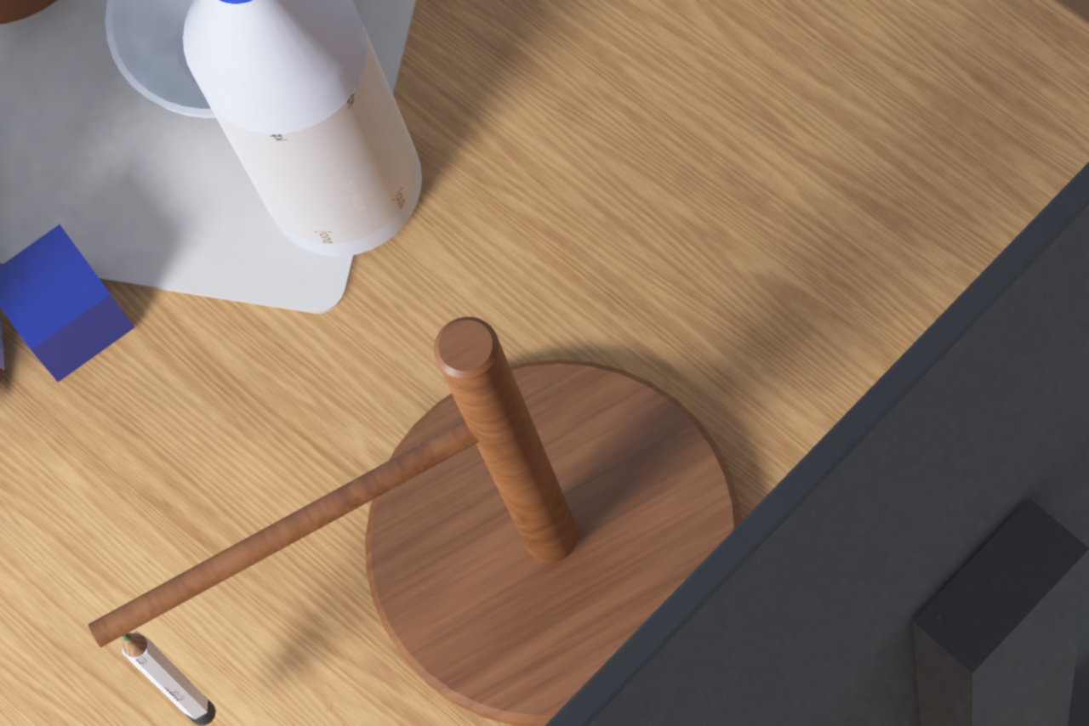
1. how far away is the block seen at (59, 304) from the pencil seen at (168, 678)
0.20 metres.
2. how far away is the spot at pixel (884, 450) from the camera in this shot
0.80 metres.
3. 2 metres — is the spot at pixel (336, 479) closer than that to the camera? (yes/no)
Yes.
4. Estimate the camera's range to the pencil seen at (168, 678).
1.18 metres.
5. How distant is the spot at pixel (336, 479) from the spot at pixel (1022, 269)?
0.57 metres.
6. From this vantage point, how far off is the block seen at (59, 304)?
1.31 metres.
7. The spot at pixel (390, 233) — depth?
1.34 metres.
